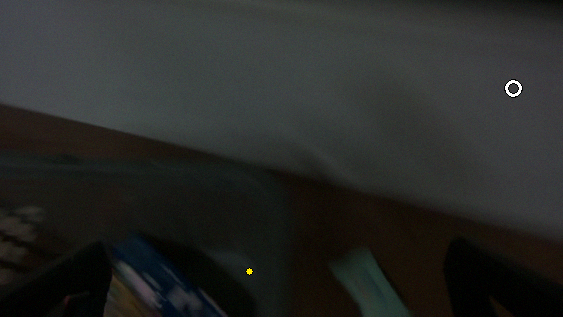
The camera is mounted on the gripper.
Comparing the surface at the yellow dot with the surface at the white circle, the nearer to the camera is the surface at the white circle.
